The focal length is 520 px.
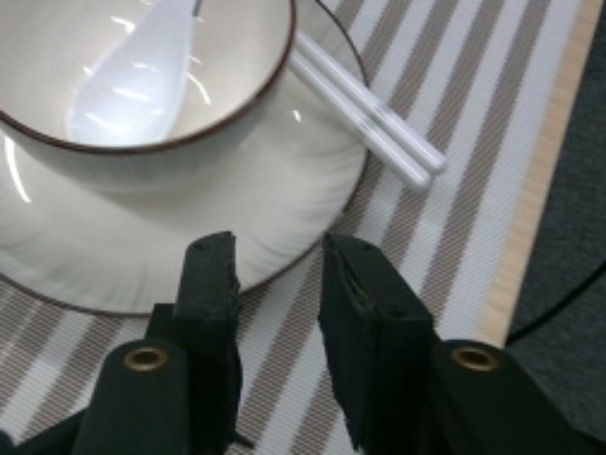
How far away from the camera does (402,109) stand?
0.859 ft

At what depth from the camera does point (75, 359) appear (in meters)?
0.19

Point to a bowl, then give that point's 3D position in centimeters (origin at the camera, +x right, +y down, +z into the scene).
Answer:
(85, 25), at (-9.3, -8.7, 21.5)

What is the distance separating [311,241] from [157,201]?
0.07 metres

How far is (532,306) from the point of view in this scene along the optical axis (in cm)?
92.3

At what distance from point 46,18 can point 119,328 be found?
12.8 centimetres

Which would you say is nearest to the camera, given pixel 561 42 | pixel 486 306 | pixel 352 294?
pixel 352 294

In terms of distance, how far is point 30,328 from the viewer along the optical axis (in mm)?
191

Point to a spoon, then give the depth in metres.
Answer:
(138,66), 0.199 metres

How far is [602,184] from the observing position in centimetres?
104.2

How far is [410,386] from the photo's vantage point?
0.08 metres

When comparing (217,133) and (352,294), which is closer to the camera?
(352,294)

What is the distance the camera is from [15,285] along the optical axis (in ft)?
0.55

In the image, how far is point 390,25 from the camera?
0.28m

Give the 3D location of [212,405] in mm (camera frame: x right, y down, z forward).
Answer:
(-13, 26, 76)

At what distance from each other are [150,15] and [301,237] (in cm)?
10.4

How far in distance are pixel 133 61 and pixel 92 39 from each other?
0.04m

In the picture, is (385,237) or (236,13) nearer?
(236,13)

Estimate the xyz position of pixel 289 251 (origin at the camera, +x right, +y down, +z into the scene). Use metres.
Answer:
(-0.005, 0.009, 0.195)
